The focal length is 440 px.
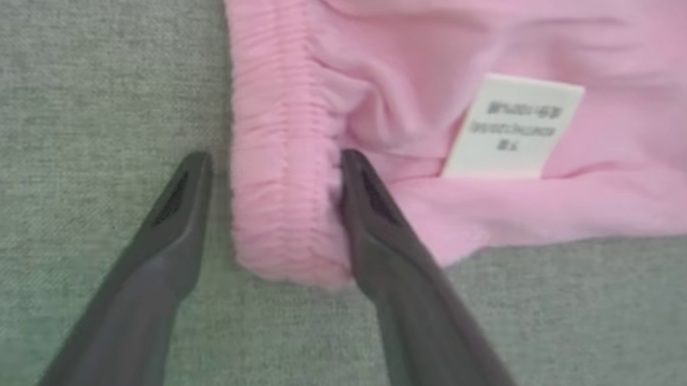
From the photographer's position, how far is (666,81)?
0.416 feet

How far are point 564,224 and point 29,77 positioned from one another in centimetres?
13.5

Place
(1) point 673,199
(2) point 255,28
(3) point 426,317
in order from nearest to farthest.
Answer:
(3) point 426,317 → (2) point 255,28 → (1) point 673,199

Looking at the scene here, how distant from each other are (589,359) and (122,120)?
5.41 inches

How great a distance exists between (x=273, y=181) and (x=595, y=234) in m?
0.09

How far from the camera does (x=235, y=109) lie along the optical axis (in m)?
0.10

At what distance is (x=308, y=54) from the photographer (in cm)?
9.6

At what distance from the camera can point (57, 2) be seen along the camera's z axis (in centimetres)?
8.4

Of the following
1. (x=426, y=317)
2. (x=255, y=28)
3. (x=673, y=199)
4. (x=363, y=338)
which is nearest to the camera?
(x=426, y=317)

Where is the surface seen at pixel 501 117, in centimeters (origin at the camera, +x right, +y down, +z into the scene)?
(3.7, -1.8, 11.1)

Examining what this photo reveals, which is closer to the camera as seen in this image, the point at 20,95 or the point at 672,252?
the point at 20,95

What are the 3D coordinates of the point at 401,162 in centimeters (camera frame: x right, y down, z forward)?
(1.4, -0.8, 11.0)

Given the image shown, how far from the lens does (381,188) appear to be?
0.09 m

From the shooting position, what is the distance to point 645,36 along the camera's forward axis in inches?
4.97

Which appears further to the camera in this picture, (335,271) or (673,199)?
(673,199)

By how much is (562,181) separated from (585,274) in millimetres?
27

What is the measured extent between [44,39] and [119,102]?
0.02m

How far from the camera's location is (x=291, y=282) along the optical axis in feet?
0.35

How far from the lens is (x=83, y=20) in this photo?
0.284ft

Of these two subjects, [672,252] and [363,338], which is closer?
[363,338]

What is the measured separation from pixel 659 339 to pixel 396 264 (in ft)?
0.35

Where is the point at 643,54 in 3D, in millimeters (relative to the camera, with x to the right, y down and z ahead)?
(78, -37, 124)

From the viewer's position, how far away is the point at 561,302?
0.433ft
